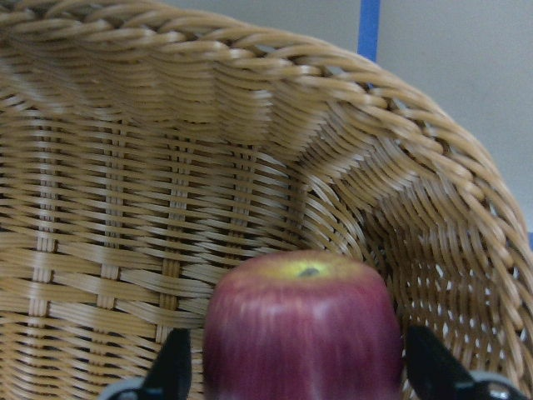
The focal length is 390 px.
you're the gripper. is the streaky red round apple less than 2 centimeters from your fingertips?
No
